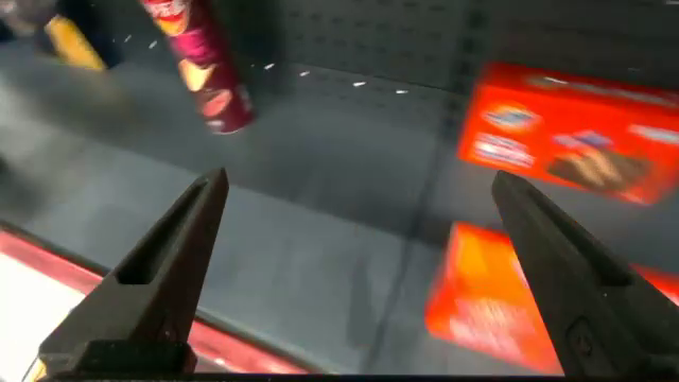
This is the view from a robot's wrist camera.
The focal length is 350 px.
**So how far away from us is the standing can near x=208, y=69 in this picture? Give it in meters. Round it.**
0.37m

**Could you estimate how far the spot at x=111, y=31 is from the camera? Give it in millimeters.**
515mm

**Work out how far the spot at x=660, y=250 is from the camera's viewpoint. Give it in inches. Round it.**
12in

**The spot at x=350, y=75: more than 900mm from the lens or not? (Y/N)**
N

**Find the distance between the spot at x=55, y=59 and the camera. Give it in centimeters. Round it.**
55cm

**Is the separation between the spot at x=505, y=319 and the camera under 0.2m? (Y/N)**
N

